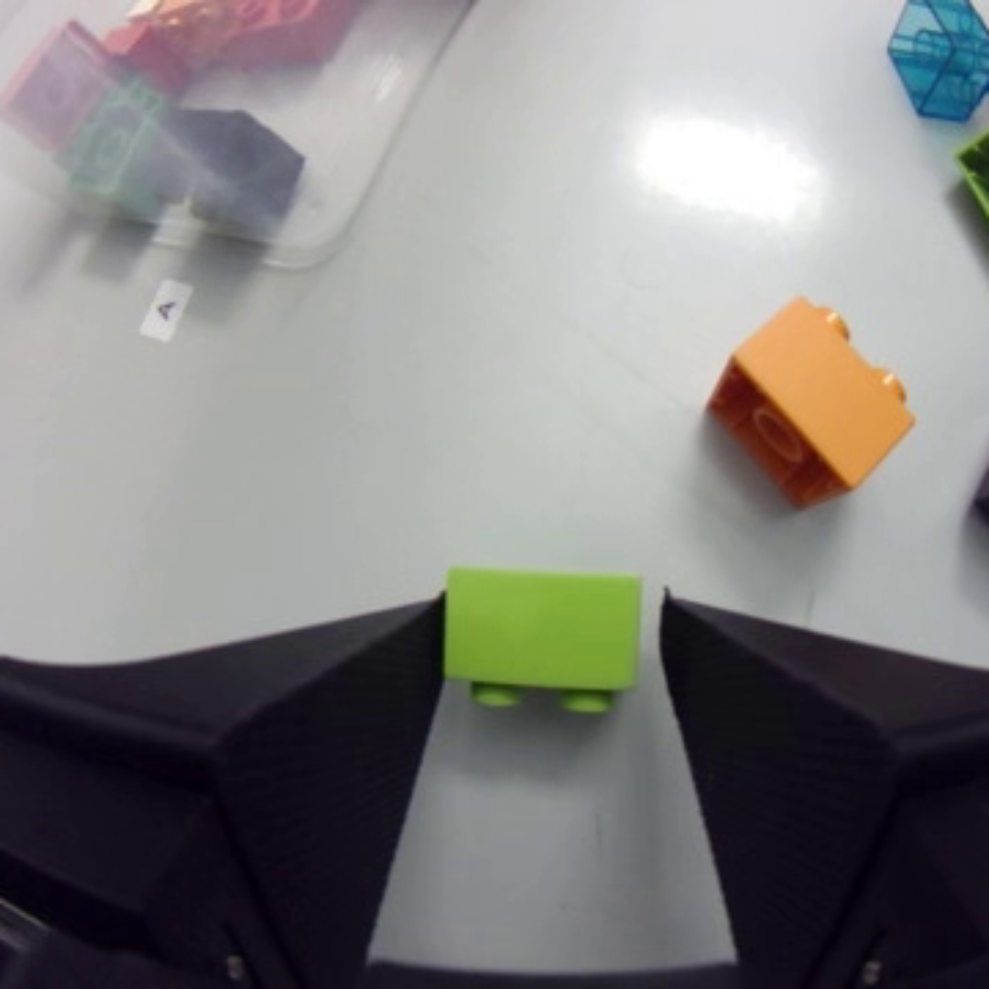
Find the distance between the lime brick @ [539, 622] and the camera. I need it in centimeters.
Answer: 9.1 centimeters
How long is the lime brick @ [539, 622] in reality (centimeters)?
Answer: 3.0 centimeters
